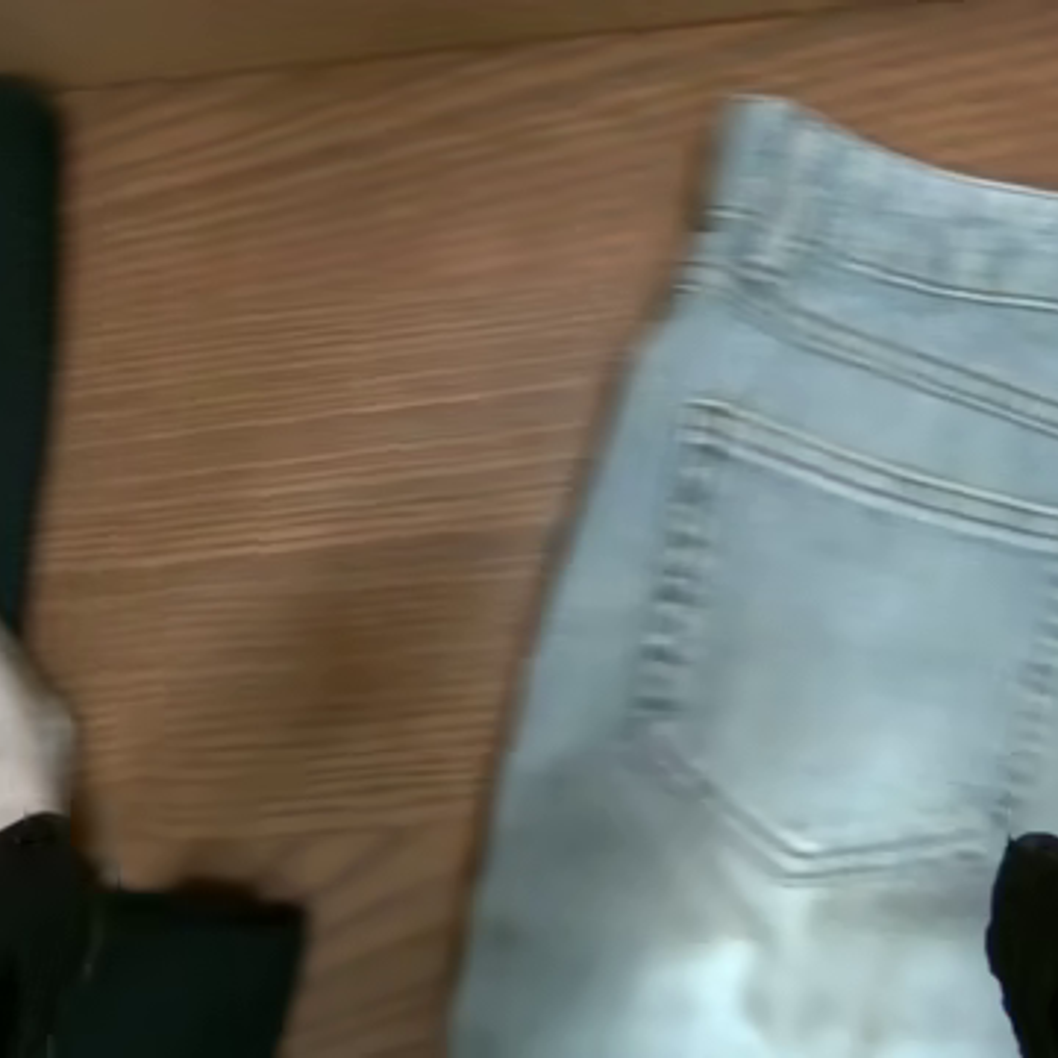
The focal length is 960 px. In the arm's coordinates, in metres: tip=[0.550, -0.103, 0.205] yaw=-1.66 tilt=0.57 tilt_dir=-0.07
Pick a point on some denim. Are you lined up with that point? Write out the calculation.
Denim: pixel (1021, 571)
Where the gripper would land: (546, 715)
Gap right in the image ≈ 0.150 m
Gap up in the image ≈ 0.047 m
Image right, in the arm's axes = (cos(yaw), sin(yaw)) = (cos(-1.66), sin(-1.66)) = (-0.089, -0.996)
Image up, in the arm's axes = (-sin(yaw), cos(yaw)) = (0.996, -0.089)
Move = gap right × image right + gap up × image up = 0.150 × (-0.089, -0.996) + 0.047 × (0.996, -0.089) = (0.033, -0.154) m
Target = tip + move = (0.550, -0.103) + (0.033, -0.154) = (0.583, -0.257) m
Distance to move = √(0.033² + (-0.154)²) = 0.157 m
Lined up (within 0.02 m)? 0.157 ≥ 0.02, so no
